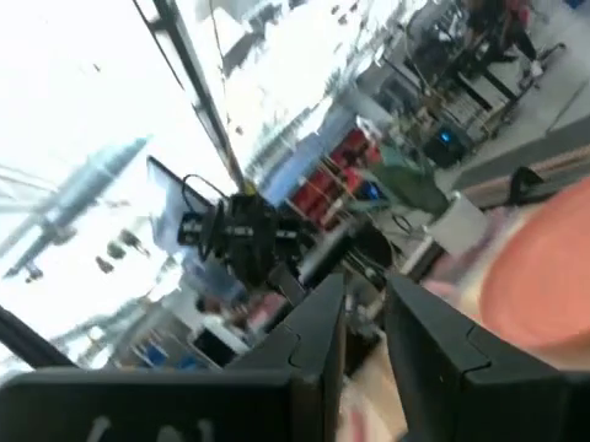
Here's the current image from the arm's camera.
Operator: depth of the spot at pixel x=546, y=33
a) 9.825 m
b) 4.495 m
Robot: b
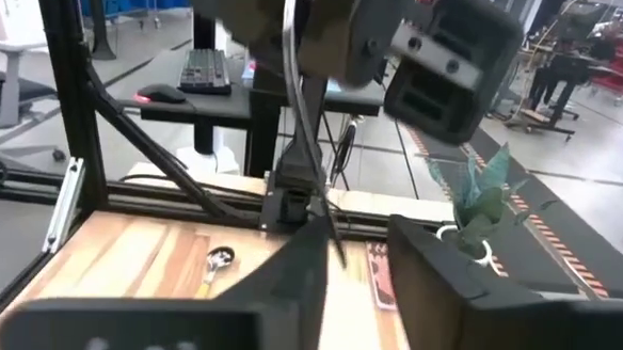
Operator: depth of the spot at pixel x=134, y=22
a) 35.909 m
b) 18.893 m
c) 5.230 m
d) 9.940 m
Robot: c
